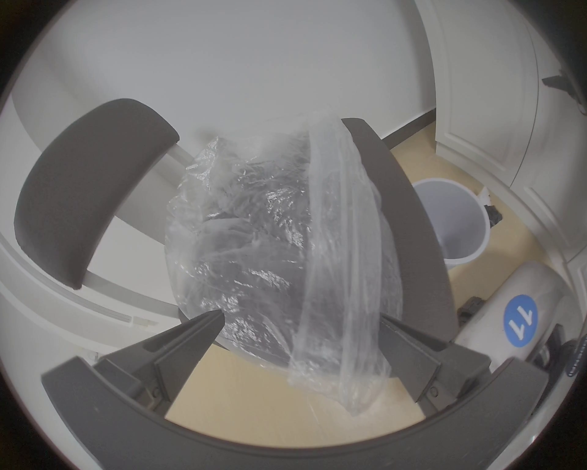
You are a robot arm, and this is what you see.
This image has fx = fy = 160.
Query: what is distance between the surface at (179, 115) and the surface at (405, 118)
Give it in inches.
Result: 40.0 in
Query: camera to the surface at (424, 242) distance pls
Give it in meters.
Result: 0.103 m
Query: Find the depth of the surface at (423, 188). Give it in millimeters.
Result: 335 mm
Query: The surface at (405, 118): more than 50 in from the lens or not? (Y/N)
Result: N
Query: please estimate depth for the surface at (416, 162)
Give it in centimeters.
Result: 61.5 cm
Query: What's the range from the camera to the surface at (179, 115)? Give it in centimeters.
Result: 35.1 cm
